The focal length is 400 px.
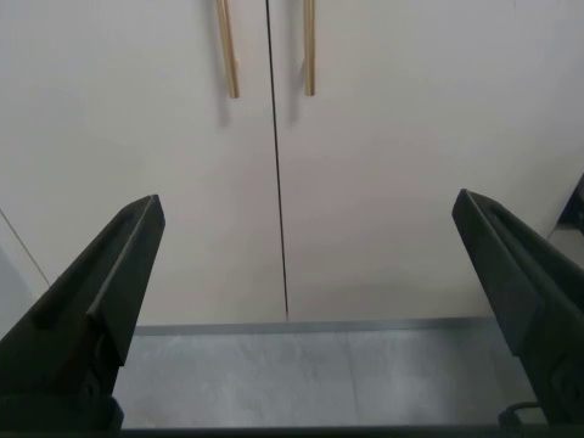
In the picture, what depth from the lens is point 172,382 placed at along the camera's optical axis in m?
0.705

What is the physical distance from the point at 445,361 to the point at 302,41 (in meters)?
0.621

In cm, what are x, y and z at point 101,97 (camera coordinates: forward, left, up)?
(39.6, 19.4, 12.3)

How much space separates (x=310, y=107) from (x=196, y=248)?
0.256 m

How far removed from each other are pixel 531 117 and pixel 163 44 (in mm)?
384

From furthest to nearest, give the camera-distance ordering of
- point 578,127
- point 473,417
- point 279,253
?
point 473,417
point 279,253
point 578,127

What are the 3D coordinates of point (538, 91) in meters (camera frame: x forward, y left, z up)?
(0.412, -0.250, 0.130)

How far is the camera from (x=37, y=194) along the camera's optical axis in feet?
1.562

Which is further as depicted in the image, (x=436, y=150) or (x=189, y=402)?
(x=189, y=402)

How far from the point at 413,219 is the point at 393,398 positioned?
0.348 metres

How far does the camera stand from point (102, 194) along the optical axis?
478 millimetres

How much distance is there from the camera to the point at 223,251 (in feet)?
1.807

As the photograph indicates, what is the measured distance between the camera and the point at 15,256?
550 mm

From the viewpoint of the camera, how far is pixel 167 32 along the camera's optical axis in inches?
14.05

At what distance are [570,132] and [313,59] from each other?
306mm

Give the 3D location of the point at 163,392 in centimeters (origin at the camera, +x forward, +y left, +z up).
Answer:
(69.3, 23.0, -30.7)

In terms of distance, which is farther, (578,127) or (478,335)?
(478,335)

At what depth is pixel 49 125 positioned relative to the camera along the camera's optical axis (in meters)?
0.415

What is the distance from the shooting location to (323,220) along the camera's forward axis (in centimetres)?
51.9

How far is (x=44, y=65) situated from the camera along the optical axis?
0.373 metres

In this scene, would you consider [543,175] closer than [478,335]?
Yes

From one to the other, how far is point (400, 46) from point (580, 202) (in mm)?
336

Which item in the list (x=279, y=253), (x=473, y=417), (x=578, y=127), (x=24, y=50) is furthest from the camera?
(x=473, y=417)
